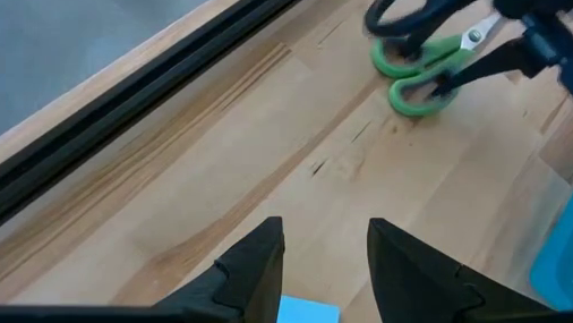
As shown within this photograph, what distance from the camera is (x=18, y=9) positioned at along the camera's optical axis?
1086 mm

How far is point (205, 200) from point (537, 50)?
0.252 m

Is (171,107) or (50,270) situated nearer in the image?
(50,270)

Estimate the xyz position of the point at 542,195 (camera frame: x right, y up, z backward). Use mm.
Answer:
(219, -29, -303)

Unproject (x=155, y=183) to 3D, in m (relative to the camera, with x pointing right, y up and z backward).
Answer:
(-0.085, -0.014, -0.242)

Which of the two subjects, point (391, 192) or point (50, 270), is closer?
point (50, 270)

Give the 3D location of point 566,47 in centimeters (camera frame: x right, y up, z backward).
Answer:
(18.7, 7.6, -23.9)

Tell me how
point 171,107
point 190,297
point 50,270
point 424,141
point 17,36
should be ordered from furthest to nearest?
point 17,36 > point 424,141 > point 171,107 > point 50,270 > point 190,297

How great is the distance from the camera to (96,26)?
43.30 inches

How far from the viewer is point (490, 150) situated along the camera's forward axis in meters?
0.307

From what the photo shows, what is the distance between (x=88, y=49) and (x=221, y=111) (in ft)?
3.266

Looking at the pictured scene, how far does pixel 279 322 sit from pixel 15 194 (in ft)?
0.568

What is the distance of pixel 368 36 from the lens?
317mm

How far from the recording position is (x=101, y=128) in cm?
23.1

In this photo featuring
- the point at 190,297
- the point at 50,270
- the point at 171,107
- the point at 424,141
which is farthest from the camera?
the point at 424,141

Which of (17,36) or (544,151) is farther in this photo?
(17,36)

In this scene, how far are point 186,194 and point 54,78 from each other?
99.5 cm

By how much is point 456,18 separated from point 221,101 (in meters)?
0.242

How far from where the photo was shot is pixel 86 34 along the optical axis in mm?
1088

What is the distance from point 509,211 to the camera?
0.955 ft

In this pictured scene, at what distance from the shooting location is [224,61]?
0.281 m

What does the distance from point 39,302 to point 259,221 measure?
13.5 centimetres

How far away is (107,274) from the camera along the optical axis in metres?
0.220
